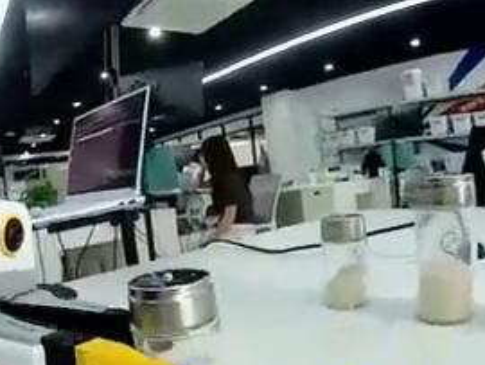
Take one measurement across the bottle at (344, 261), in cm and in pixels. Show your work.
Real span ≈ 9.1 cm
Edges: (342, 214), (346, 307)
Span in the image = √((346 - 342)² + (307 - 214)²) = 93 px
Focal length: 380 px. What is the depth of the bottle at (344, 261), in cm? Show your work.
Distance from the camera = focal length · real span / span in the image = 380 · 9.1 / 93 = 37.2 cm
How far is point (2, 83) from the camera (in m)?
4.163
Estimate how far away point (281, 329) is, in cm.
33.1
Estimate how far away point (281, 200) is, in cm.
378.3
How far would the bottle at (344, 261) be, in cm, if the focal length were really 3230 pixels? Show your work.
Distance from the camera = focal length · real span / span in the image = 3230 · 9.1 / 93 = 316.1 cm
